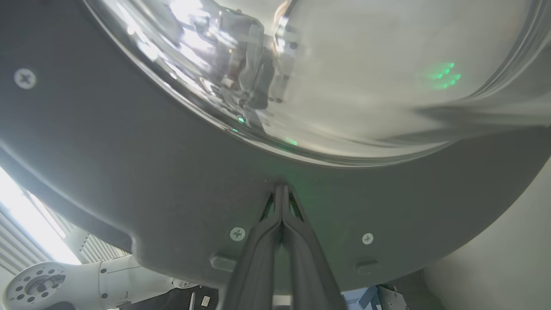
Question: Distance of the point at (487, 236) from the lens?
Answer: 0.375 m

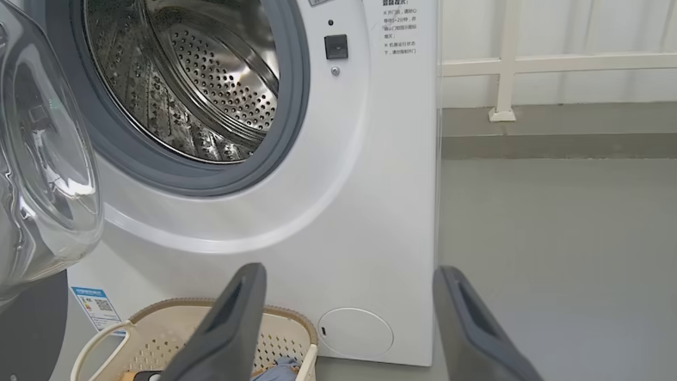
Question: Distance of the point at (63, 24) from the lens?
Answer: 0.476 m

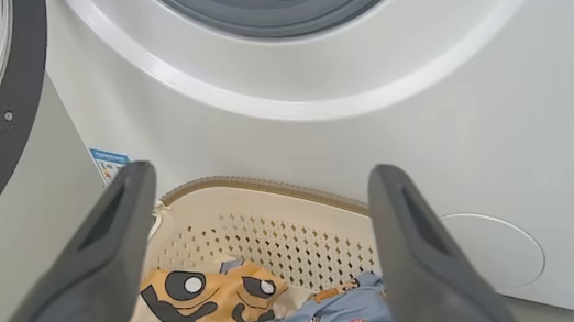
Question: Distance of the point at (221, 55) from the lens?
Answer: 0.499 m

